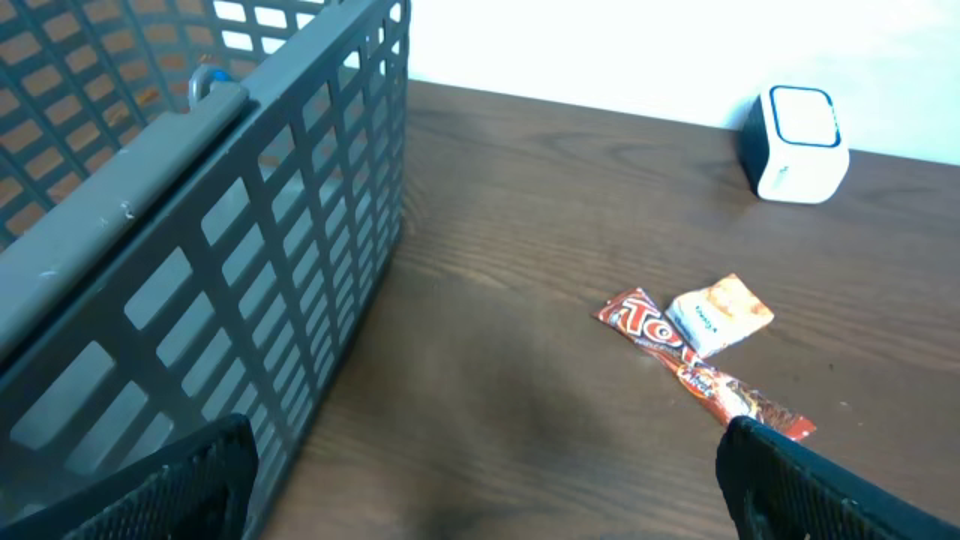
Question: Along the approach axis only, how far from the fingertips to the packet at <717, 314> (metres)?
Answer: 0.278 meters.

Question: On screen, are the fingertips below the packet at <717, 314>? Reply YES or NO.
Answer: YES.

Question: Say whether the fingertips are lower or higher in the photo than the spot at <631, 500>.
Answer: Higher.

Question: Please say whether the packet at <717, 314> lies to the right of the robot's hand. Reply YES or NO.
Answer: YES.

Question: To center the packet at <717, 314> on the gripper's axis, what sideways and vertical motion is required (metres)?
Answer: Right by 0.196 meters; down by 0.139 meters.

